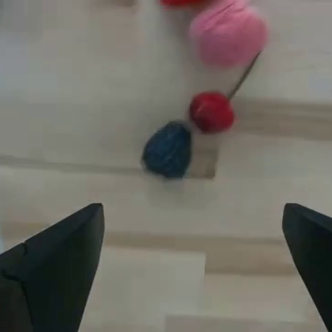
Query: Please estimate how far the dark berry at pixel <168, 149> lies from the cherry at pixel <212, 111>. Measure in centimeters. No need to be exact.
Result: Approx. 3 centimetres.
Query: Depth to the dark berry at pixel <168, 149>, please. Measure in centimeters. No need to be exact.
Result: Approx. 14 centimetres.
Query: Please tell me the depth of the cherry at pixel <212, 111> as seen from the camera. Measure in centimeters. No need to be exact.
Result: Approx. 13 centimetres.
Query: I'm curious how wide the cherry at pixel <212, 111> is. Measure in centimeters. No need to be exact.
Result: Approx. 2 centimetres.
